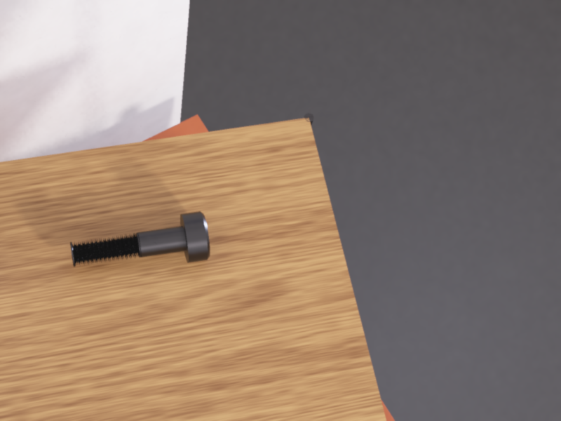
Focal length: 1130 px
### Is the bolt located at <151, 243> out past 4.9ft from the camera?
No

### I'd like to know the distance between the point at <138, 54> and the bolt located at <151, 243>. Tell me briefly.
Best guess: 2.1ft.

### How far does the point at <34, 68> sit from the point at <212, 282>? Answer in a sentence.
It comes to 1.8ft.

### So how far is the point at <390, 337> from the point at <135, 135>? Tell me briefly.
Around 2.6ft.

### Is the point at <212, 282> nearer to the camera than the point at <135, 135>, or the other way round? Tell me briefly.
Looks like the point at <212, 282>.

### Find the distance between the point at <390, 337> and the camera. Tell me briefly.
About 7.3ft from the camera.

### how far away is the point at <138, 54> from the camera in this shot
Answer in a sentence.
Its depth is about 4.7ft.

